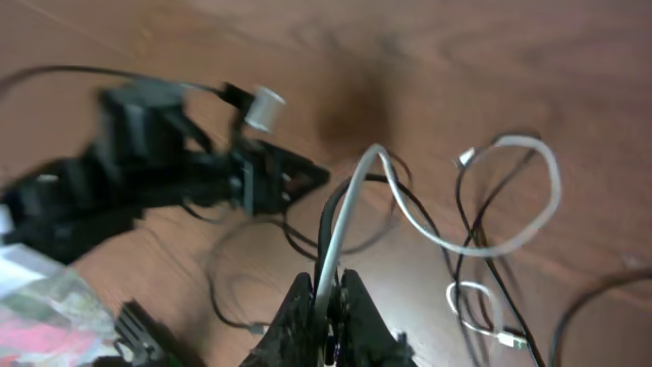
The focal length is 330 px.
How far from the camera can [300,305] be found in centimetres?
7.1

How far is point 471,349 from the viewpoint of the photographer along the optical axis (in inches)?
15.10

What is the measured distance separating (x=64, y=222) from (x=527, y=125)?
0.484 metres

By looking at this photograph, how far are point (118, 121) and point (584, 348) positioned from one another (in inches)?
19.20

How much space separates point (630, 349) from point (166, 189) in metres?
0.474

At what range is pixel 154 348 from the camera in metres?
0.611

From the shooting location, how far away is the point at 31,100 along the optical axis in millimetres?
757

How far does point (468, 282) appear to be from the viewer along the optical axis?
39.8 centimetres

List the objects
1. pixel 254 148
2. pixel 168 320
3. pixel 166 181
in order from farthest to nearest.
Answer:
pixel 168 320 → pixel 254 148 → pixel 166 181

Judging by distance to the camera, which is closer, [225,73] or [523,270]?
[523,270]

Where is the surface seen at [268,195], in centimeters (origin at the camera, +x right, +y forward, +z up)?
(-5.7, 34.7, -1.4)

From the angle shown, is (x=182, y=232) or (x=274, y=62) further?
(x=182, y=232)

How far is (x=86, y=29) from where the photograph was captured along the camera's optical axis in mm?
794

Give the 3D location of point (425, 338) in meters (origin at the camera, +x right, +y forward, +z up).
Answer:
(0.128, 0.410, -0.196)

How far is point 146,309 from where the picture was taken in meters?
0.689

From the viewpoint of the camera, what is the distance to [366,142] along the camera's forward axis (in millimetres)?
504

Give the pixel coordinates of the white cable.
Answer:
(409, 213)

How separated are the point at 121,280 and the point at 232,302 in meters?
0.351
